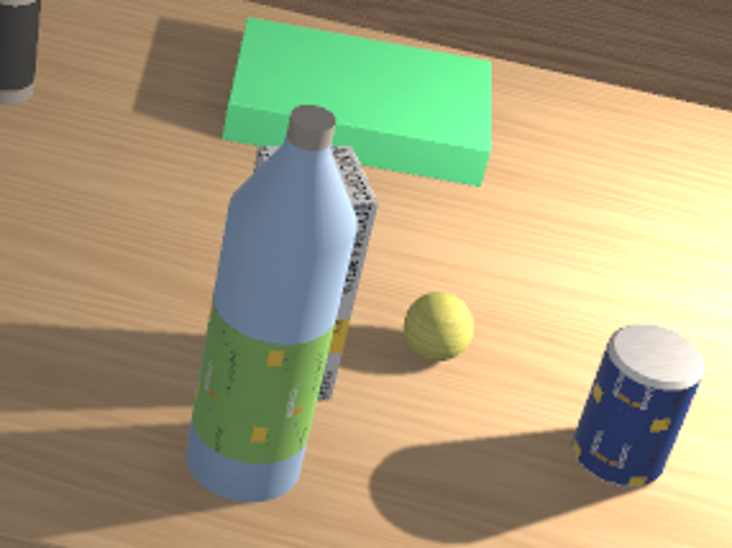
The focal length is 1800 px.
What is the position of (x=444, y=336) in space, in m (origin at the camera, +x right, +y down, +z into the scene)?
(0.062, 0.050, 1.452)

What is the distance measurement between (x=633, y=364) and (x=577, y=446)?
10.0 centimetres

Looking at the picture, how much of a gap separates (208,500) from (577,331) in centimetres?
40.0

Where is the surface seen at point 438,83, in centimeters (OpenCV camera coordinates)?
(7.0, -18.4, 175.4)

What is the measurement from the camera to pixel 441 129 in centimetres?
169.1

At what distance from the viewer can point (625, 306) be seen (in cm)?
159.8

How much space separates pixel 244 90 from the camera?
168.1cm

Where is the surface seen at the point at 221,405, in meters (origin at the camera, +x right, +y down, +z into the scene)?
(-0.102, 0.094, 1.272)

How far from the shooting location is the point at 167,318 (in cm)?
146.6

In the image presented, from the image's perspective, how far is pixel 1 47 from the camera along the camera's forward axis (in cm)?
162.5

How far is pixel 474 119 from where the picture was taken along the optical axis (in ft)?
5.63

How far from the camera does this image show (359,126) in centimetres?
166.9

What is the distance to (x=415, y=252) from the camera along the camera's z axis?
1.60 meters

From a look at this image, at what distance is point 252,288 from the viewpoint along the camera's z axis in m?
1.20
